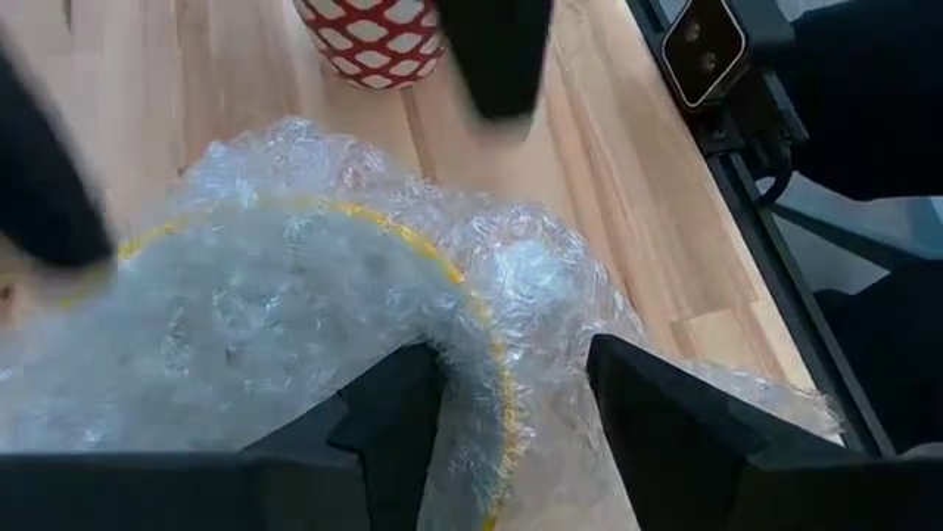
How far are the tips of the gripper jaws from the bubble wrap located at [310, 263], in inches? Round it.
Around 2 in
